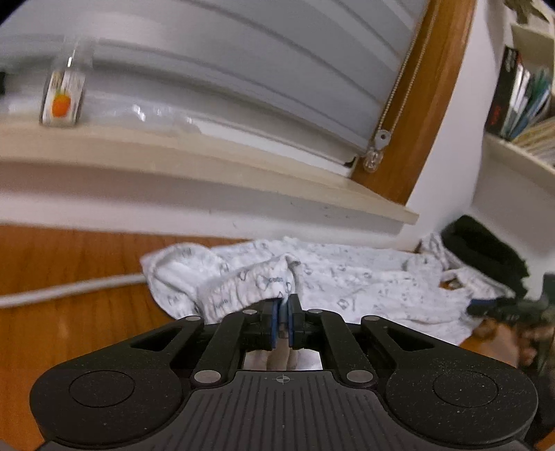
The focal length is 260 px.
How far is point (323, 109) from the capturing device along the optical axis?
0.386m

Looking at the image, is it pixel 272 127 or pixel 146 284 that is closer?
pixel 146 284

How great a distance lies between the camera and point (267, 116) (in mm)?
364

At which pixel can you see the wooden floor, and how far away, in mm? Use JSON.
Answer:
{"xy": [62, 278], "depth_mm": 162}

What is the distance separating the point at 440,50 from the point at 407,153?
248 millimetres

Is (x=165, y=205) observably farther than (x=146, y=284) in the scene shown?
Yes

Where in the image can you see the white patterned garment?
(347,288)

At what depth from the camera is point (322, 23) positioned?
0.294m

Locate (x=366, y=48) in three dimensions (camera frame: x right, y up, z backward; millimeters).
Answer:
(146, 327, -353)

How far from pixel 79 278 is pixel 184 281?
10.0 centimetres

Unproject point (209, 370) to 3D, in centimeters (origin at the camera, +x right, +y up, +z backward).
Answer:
(-2.0, -3.6, -6.0)

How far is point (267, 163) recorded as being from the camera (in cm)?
30.0

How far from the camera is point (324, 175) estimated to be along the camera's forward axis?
1.322 feet

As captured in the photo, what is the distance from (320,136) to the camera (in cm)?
43.3

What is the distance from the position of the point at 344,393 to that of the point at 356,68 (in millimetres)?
468

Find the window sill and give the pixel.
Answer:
(208, 163)

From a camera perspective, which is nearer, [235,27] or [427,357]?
[427,357]

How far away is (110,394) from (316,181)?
1.009 ft

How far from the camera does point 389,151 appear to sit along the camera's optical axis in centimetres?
46.2

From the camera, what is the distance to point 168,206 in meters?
0.277
